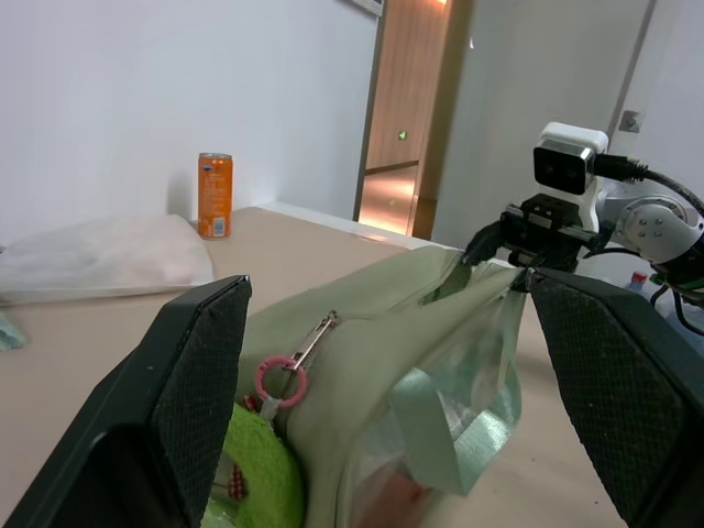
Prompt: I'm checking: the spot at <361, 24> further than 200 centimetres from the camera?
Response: Nope.

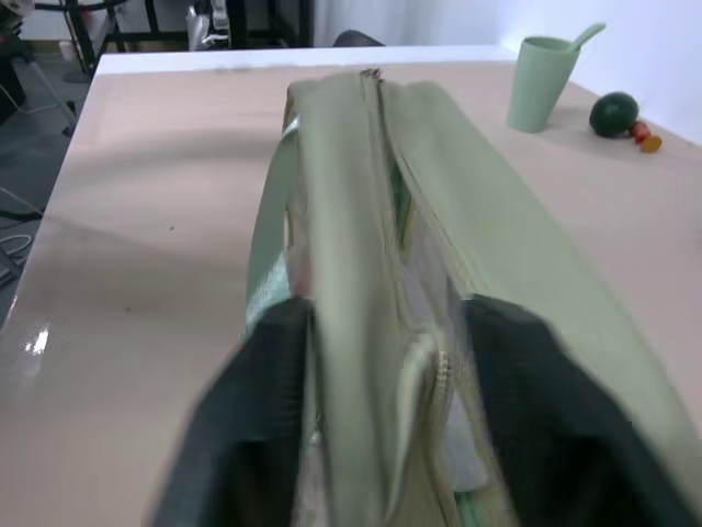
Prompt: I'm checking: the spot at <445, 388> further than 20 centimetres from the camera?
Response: Nope.

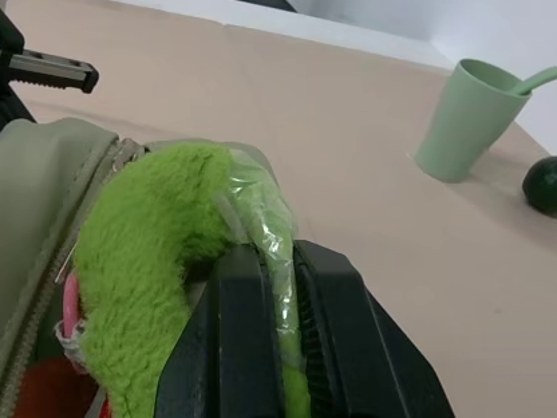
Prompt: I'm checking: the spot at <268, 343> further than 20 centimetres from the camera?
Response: Nope.

